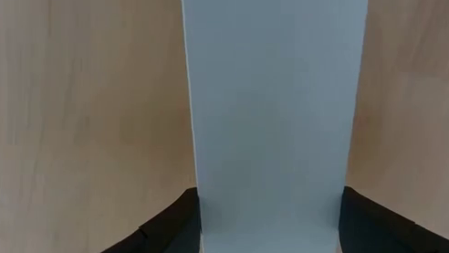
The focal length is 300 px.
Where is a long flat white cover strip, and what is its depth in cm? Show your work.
Position in the image: (274, 121)
Opposite edges: (194, 148), (349, 148)
Size in the image = 349 - 194 = 155 px
True size ≈ 4.7 cm
Depth = focal length * true size / size in the image = 300 * 4.7 / 155 = 9.1 cm
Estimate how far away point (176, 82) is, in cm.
12.7
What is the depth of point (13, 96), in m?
0.129
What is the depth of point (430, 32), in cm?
12.0
